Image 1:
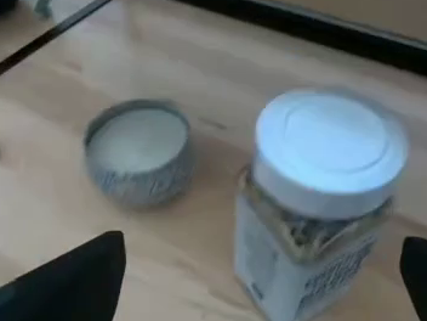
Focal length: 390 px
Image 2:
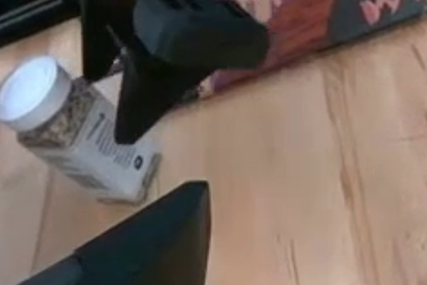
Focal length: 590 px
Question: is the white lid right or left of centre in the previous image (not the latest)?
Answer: Right

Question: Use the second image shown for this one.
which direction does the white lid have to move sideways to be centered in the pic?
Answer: Right

